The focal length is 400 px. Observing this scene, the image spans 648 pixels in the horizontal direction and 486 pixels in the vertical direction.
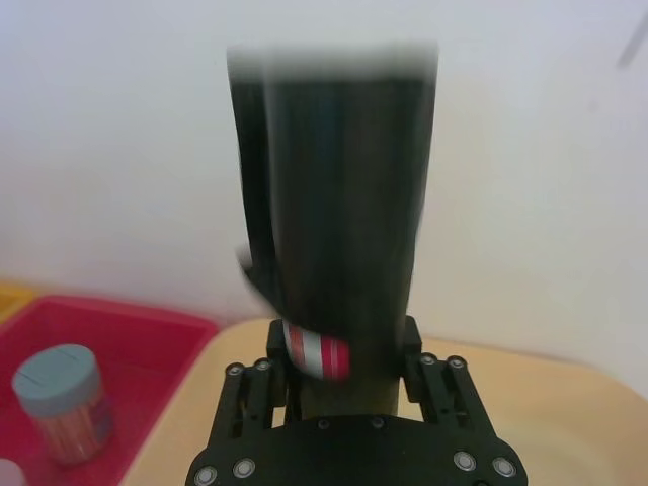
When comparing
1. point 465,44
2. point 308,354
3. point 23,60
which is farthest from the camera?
point 23,60

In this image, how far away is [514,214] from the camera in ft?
0.997

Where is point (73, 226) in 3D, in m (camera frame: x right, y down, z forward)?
(-0.252, -0.017, 0.394)

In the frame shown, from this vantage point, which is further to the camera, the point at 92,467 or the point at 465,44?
the point at 92,467

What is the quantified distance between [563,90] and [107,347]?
44.9cm

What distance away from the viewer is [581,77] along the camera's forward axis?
0.805 ft

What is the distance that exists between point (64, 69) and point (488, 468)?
1.267 feet

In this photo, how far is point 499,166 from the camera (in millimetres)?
285

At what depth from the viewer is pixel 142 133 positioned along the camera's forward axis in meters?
0.325

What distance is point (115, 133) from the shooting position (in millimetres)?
332

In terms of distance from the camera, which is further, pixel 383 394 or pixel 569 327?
pixel 569 327

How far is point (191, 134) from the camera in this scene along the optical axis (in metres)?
0.314

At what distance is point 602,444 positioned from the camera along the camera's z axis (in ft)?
1.143

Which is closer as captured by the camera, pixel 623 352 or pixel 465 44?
pixel 465 44

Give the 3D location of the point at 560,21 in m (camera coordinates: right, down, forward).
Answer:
(0.139, -0.131, 0.233)

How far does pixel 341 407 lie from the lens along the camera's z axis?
147mm

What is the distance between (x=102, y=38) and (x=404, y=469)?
1.130 ft

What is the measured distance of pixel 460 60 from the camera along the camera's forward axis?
25.2 cm

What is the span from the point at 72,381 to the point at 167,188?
16.6 cm

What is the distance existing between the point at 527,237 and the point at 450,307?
94mm

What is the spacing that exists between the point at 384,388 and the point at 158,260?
0.312 m

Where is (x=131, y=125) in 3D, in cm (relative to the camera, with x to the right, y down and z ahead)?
(-16.0, -9.7, 32.4)

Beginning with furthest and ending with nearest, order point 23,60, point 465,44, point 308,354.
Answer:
1. point 23,60
2. point 465,44
3. point 308,354
